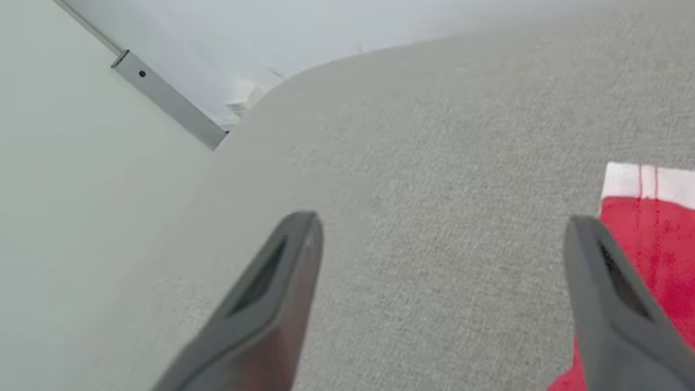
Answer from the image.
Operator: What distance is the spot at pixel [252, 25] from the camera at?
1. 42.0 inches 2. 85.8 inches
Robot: 1
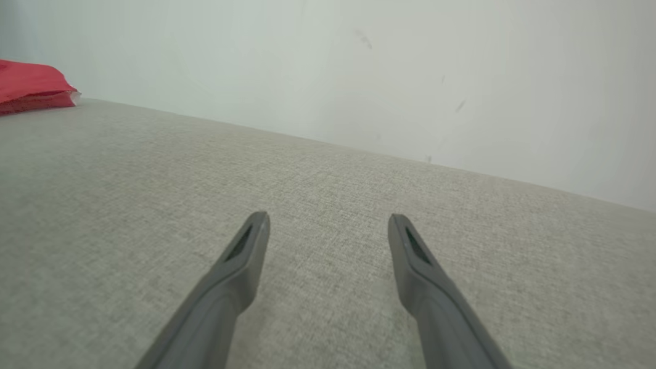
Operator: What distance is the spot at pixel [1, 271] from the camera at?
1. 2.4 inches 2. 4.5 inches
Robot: 2
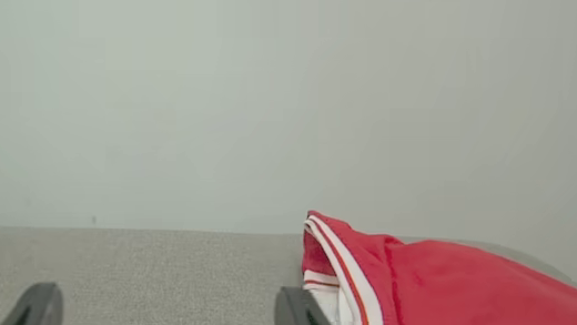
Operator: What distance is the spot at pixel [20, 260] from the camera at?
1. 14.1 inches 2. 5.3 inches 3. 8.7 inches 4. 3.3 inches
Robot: 1
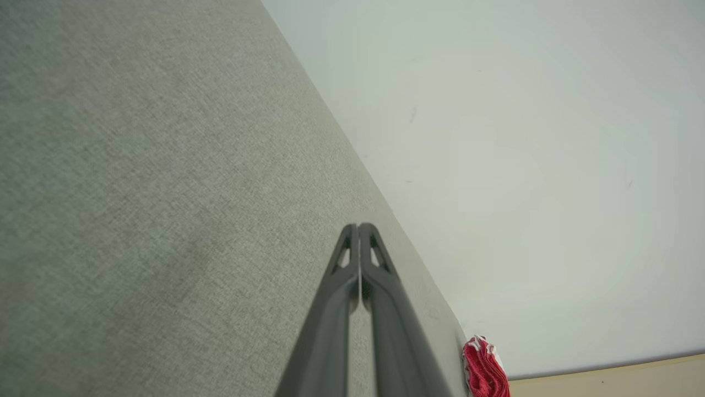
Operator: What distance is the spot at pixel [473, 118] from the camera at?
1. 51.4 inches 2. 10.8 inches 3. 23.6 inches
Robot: 3
